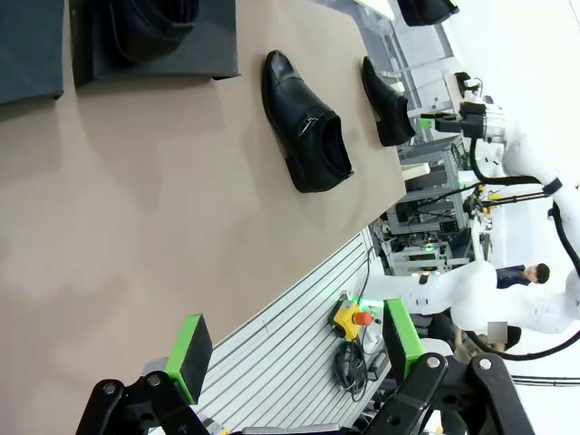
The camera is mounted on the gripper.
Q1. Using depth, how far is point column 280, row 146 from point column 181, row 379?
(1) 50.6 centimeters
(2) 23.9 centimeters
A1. (1) 50.6 centimeters

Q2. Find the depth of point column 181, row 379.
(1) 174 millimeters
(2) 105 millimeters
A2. (2) 105 millimeters

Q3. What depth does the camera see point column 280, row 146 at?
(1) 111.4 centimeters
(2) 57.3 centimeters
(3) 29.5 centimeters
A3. (2) 57.3 centimeters

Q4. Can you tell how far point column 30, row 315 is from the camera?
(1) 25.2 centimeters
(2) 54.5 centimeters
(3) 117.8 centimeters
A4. (1) 25.2 centimeters

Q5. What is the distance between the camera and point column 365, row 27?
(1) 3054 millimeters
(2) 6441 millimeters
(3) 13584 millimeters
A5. (1) 3054 millimeters

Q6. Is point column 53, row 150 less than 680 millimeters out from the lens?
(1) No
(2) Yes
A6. (2) Yes

